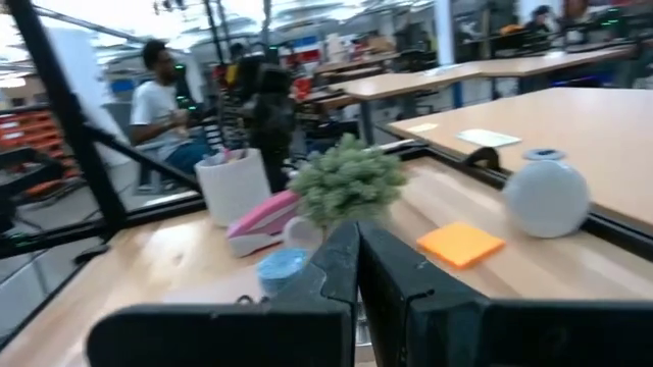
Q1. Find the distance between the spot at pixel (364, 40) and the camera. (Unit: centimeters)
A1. That's 408.4cm.

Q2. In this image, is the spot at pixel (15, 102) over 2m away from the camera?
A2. yes

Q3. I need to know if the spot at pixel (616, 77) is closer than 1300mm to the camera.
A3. no

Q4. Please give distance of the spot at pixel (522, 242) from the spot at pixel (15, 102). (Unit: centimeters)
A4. It's about 508.3cm.

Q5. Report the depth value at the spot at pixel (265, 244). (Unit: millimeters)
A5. Approximately 506mm.

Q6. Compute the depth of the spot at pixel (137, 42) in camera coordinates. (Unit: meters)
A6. The spot at pixel (137, 42) sits about 4.294m away.

